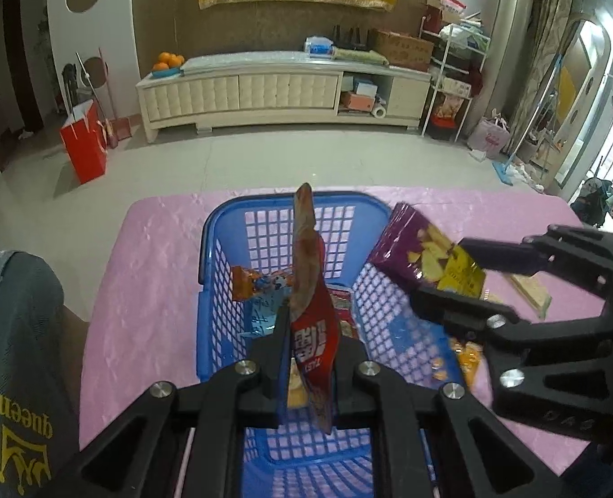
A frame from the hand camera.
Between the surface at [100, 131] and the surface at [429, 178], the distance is 74.2 in.
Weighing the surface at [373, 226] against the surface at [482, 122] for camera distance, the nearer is the surface at [373, 226].
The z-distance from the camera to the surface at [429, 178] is 52.6 in.
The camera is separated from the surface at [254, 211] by 10.3 in.
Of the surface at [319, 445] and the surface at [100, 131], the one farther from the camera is the surface at [100, 131].
